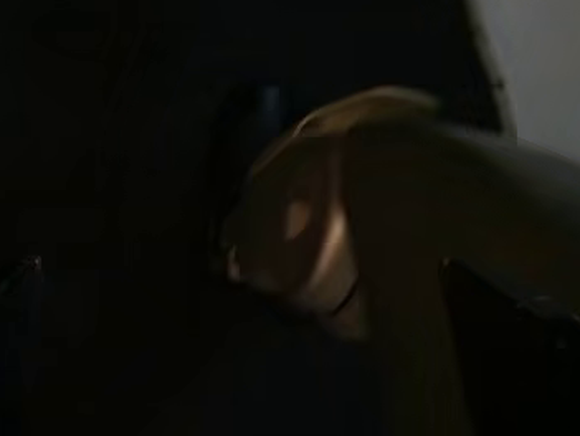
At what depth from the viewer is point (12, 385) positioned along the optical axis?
0.087 metres

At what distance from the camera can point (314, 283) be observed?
274 mm

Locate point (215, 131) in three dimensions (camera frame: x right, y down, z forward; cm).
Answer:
(-6.3, -7.4, 56.9)

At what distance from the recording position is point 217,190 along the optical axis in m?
0.575

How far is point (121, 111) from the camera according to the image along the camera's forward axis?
0.551 m

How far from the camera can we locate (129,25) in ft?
1.777

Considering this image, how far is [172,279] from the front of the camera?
0.580 metres

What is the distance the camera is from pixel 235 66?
566 mm

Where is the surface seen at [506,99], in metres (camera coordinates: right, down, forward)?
(0.195, -0.107, 0.633)

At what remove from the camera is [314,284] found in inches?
10.81

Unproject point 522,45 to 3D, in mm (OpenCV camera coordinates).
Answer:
(208, -155, 627)

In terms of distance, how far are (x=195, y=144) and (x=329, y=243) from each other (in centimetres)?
32.6

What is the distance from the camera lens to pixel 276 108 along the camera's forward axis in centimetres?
57.7

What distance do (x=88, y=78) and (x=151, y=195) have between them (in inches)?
4.40
